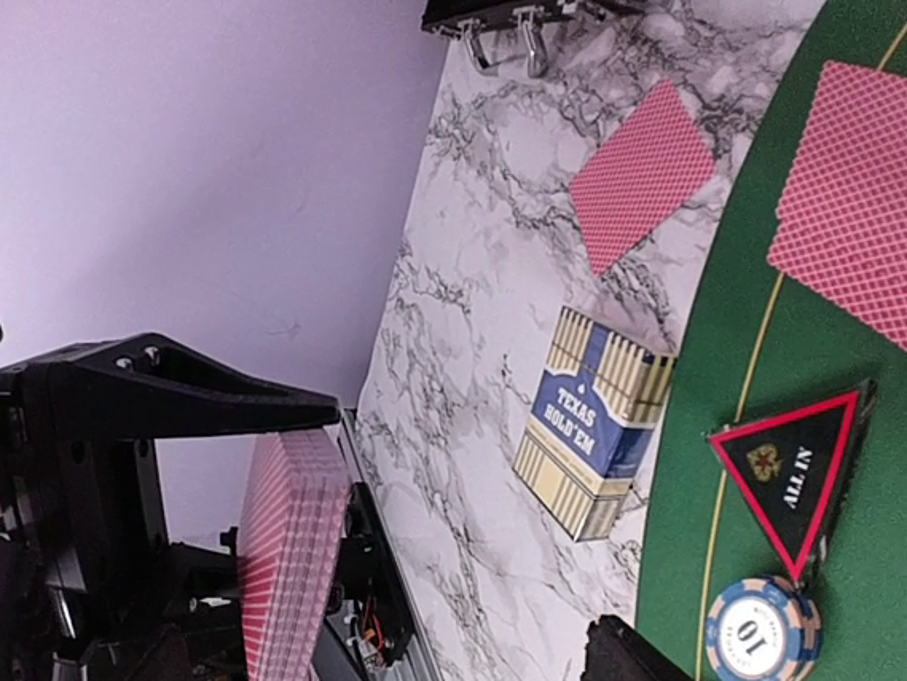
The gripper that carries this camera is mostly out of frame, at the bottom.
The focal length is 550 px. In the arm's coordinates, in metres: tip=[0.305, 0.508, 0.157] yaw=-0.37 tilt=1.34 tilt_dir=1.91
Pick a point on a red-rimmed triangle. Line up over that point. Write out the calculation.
Red-rimmed triangle: at (785, 461)
Where the gripper would land: (389, 656)
Offset right in the image ≈ 0.011 m
Offset up in the image ≈ 0.039 m
Image right, in the arm's axes = (cos(yaw), sin(yaw)) = (cos(-0.37), sin(-0.37)) = (0.932, -0.362)
Image up, in the arm's axes = (-sin(yaw), cos(yaw)) = (0.362, 0.932)
Move = offset right × image right + offset up × image up = 0.011 × (0.932, -0.362) + 0.039 × (0.362, 0.932) = (0.024, 0.032) m
Target = tip + move = (0.305, 0.508) + (0.024, 0.032) = (0.329, 0.540) m
Distance to move = √(0.024² + 0.032²) = 0.040 m
Already lined up (within 0.02 m)? 0.040 ≥ 0.02, so no
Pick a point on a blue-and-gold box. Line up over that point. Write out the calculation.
Blue-and-gold box: at (604, 386)
Where the gripper would land: (389, 656)
Offset right in the image ≈ -0.062 m (measured parallel to the ground, though from here the point appears right of the landing spot)
Offset up in the image ≈ 0.090 m
Image right, in the arm's axes = (cos(yaw), sin(yaw)) = (cos(-0.37), sin(-0.37)) = (0.932, -0.362)
Image up, in the arm's axes = (-sin(yaw), cos(yaw)) = (0.362, 0.932)
Move = offset right × image right + offset up × image up = -0.062 × (0.932, -0.362) + 0.090 × (0.362, 0.932) = (-0.025, 0.106) m
Target = tip + move = (0.305, 0.508) + (-0.025, 0.106) = (0.280, 0.614) m
Distance to move = √((-0.025)² + 0.106²) = 0.109 m
Already lined up (within 0.02 m)? 0.109 ≥ 0.02, so no
